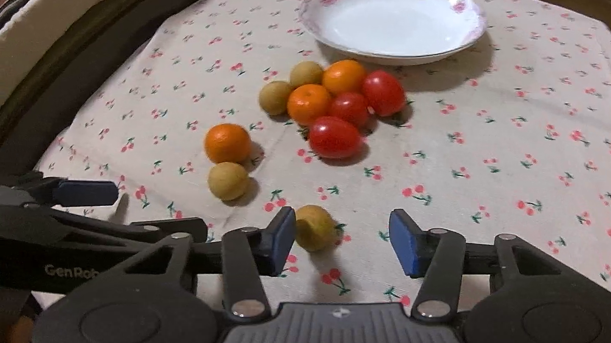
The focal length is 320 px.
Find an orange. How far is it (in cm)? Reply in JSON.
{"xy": [227, 142], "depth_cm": 21.1}
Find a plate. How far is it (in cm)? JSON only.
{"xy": [392, 18], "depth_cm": 33.1}
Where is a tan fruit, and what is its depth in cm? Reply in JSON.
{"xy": [227, 179], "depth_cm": 20.0}
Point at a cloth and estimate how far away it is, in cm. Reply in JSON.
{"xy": [527, 135], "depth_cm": 22.6}
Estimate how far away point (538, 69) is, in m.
0.274
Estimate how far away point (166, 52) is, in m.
0.332
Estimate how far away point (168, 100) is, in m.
0.282
